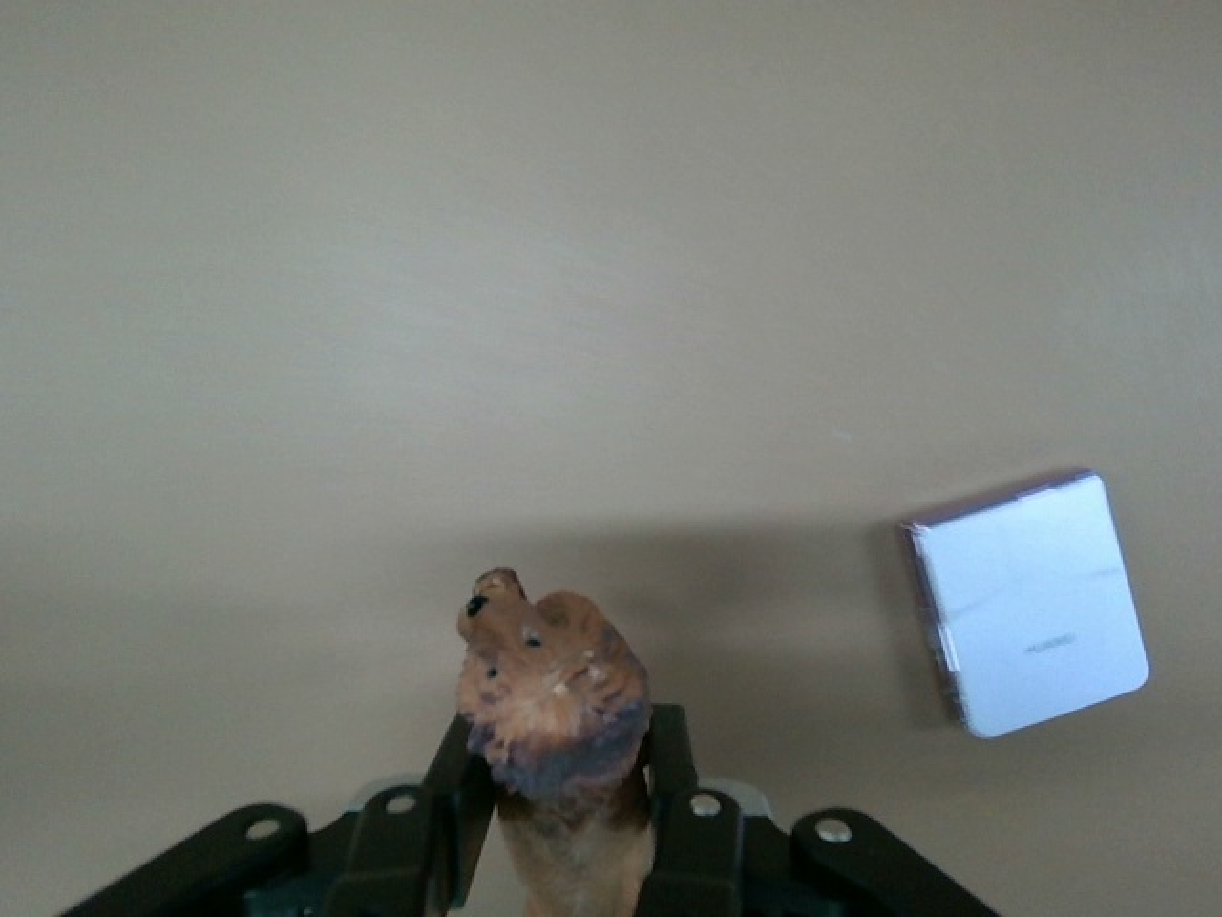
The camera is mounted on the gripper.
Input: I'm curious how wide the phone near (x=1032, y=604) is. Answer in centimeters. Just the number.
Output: 7.5
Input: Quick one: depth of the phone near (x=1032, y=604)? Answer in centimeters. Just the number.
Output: 27.4
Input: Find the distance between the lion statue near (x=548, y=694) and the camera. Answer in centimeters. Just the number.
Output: 13.4
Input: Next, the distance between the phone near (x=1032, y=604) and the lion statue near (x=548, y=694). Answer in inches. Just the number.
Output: 8.6
